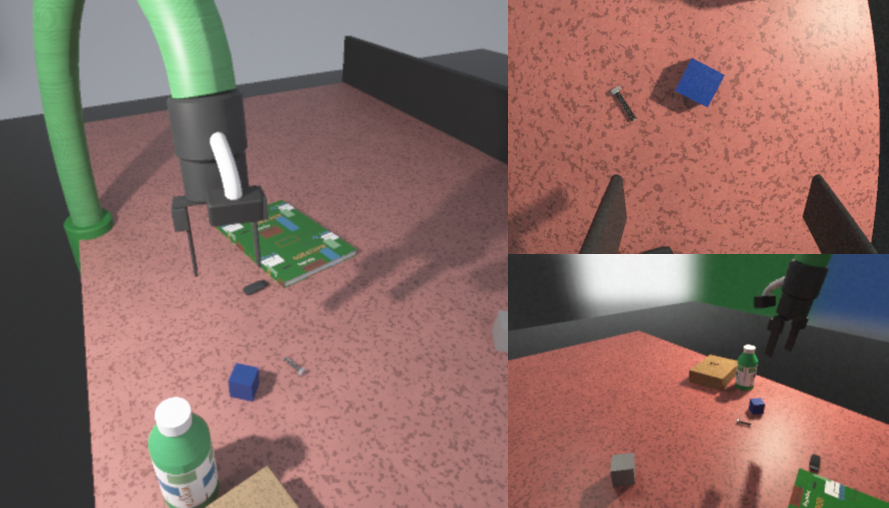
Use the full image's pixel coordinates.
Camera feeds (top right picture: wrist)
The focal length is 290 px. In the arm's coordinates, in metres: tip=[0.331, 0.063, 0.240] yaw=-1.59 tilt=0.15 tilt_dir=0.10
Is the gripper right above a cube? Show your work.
Cube: pixel (699, 83)
Going straight down, the gripper lands at: (703, 111)
Error right in the image: about -0.004 m
Error up in the image: about 0.028 m
Image right, in the arm's axes = (cos(yaw), sin(yaw)) = (cos(-1.59), sin(-1.59)) = (-0.019, -1.000)
Image up, in the arm's axes = (-sin(yaw), cos(yaw)) = (1.000, -0.019)
Move = error right * image right + error up * image up = -0.004 * (-0.019, -1.000) + 0.028 * (1.000, -0.019) = (0.028, 0.003) m
Target = tip + move = (0.331, 0.063) + (0.028, 0.003) = (0.359, 0.066) m
Length of the move = sqrt(0.028^2 + 0.003^2) = 0.028 m
Lined up (within 0.02 m)? 0.028 >= 0.02, so no
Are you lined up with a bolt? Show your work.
Bolt: pixel (623, 102)
Going straight down, the gripper lands at: (703, 111)
Error right in the image: about -0.070 m
Error up in the image: about 0.008 m
Image right, in the arm's axes = (cos(yaw), sin(yaw)) = (cos(-1.59), sin(-1.59)) = (-0.019, -1.000)
Image up, in the arm's axes = (-sin(yaw), cos(yaw)) = (1.000, -0.019)
Move = error right * image right + error up * image up = -0.070 * (-0.019, -1.000) + 0.008 * (1.000, -0.019) = (0.009, 0.070) m
Target = tip + move = (0.331, 0.063) + (0.009, 0.070) = (0.340, 0.133) m
Length of the move = sqrt(0.009^2 + 0.070^2) = 0.071 m
Lined up (within 0.02 m)? 0.071 >= 0.02, so no
